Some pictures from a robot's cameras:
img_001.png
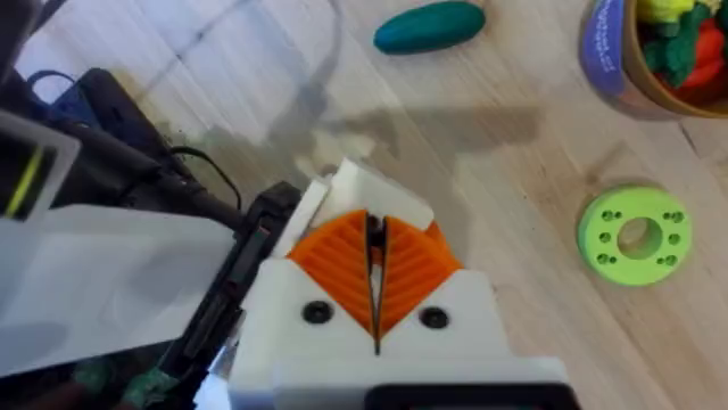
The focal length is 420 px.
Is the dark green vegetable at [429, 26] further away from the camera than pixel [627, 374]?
No

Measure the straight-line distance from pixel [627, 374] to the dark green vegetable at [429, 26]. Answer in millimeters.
Around 373 millimetres.

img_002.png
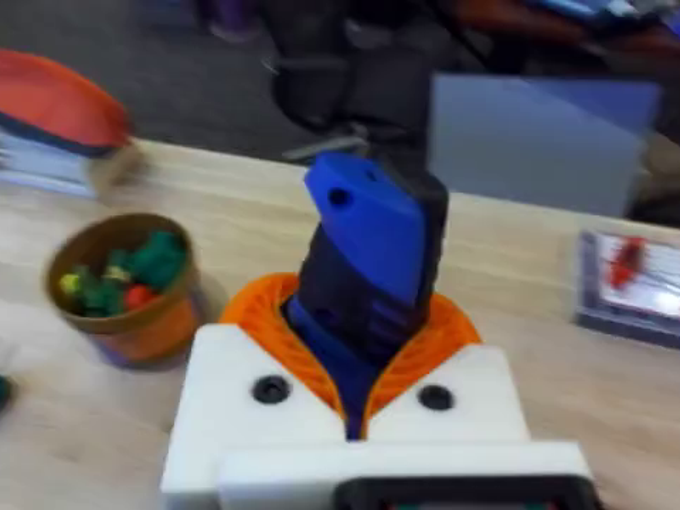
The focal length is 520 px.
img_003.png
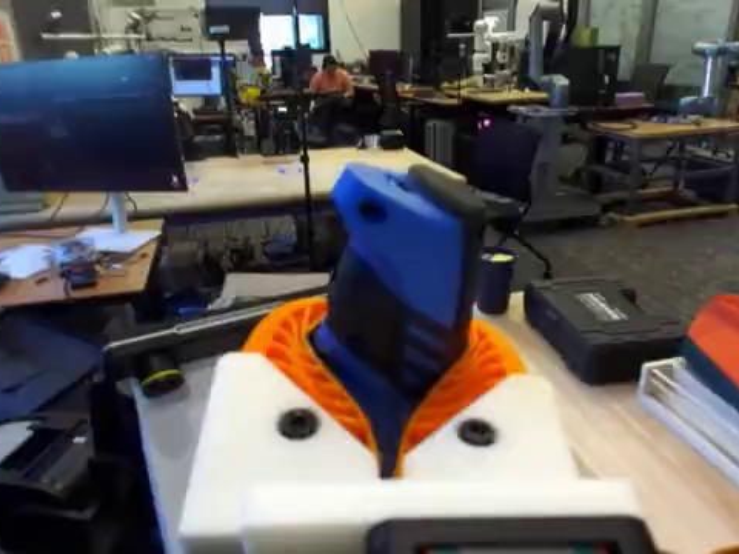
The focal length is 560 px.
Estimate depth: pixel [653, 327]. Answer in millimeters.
789 millimetres, roughly.

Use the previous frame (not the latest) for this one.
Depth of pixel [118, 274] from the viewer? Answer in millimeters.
About 505 millimetres from the camera.

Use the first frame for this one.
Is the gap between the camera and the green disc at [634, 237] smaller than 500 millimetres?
Yes

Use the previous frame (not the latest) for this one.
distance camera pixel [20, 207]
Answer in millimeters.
I'd estimate 699 millimetres.

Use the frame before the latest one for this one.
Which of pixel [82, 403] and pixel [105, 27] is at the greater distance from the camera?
Pixel [105, 27] is the more distant one.

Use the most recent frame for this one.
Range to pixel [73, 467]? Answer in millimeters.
The camera is 350 millimetres from pixel [73, 467].

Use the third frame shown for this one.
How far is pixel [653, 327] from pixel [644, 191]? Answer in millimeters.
~4066 millimetres

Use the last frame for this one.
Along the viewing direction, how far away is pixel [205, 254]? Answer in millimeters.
2902 millimetres.

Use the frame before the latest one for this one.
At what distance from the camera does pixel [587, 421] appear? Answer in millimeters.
Pixel [587, 421] sits about 489 millimetres away.

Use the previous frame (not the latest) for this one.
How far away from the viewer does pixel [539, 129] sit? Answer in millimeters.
Close to 1537 millimetres.

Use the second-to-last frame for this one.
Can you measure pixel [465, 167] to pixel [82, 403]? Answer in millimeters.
That's roughly 1389 millimetres.

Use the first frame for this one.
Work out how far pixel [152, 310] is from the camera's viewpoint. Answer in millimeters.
Its depth is about 162 millimetres.

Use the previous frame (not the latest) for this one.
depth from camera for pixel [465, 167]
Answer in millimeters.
1658 millimetres.

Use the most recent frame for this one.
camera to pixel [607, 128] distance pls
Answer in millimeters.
Somewhere near 3921 millimetres.

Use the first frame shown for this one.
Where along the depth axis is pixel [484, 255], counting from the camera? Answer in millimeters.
Pixel [484, 255] sits about 386 millimetres away.

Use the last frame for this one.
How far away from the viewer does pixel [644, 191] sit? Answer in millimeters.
I'd estimate 4380 millimetres.

